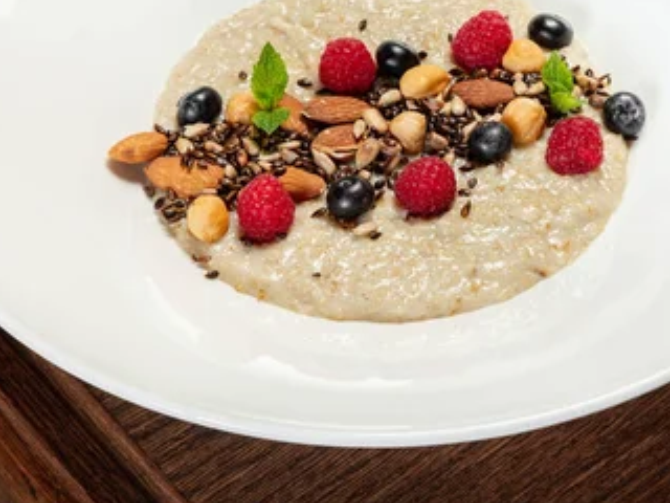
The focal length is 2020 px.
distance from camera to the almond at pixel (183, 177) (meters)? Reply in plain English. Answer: The almond at pixel (183, 177) is at a depth of 0.603 m.
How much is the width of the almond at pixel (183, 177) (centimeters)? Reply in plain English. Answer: The almond at pixel (183, 177) is approximately 1.1 cm in width.
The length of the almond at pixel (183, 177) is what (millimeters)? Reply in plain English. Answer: A ruler laid along the almond at pixel (183, 177) would read about 22 mm.
